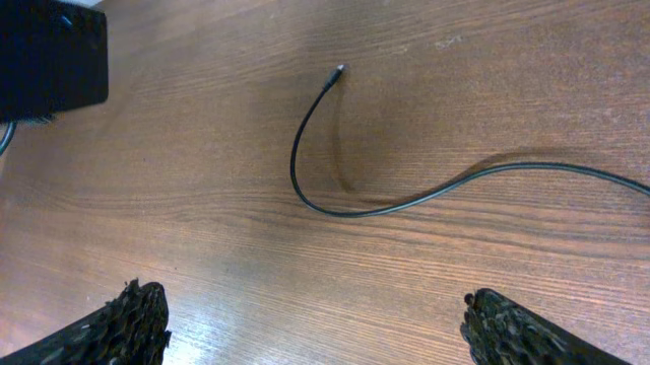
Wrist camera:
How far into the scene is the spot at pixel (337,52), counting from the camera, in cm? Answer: Approx. 33.6 cm
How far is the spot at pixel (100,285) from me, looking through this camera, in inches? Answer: Approx. 18.3 in
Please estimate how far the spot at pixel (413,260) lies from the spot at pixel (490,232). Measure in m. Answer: Approx. 0.059 m
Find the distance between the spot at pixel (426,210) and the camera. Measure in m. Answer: Approx. 0.260 m
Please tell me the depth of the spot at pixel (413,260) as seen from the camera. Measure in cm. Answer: Approx. 25.7 cm
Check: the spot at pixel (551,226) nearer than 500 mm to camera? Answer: Yes
